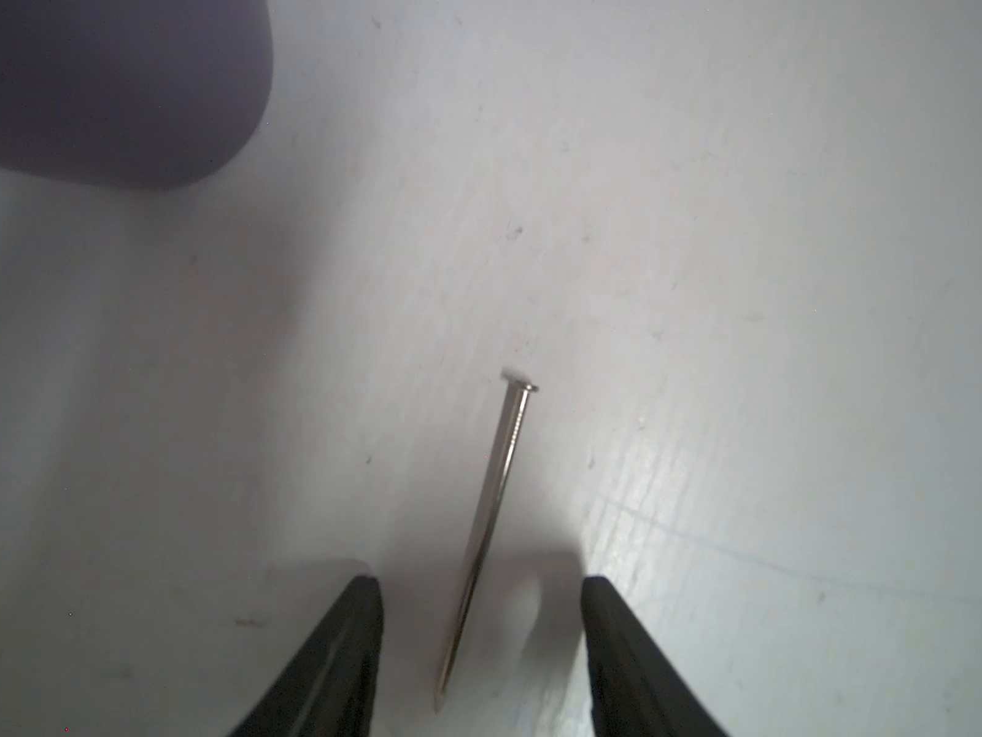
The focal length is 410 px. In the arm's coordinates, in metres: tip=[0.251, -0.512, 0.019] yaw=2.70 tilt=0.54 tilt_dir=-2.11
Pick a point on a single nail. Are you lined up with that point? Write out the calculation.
Single nail: at (493, 497)
Going straight down, the gripper lands at: (486, 588)
Error right in the image ≈ 0.002 m
Error up in the image ≈ 0.020 m
Image right, in the arm's axes = (cos(yaw), sin(yaw)) = (cos(2.70), sin(2.70)) = (-0.904, 0.427)
Image up, in the arm's axes = (-sin(yaw), cos(yaw)) = (-0.427, -0.904)
Move = error right × image right + error up × image up = 0.002 × (-0.904, 0.427) + 0.020 × (-0.427, -0.904) = (-0.010, -0.017) m
Target = tip + move = (0.251, -0.512) + (-0.010, -0.017) = (0.241, -0.529) m
Distance to move = √((-0.010)² + (-0.017)²) = 0.01972 m
Lined up (within 0.02 m)? 0.01972 < 0.02, so yes
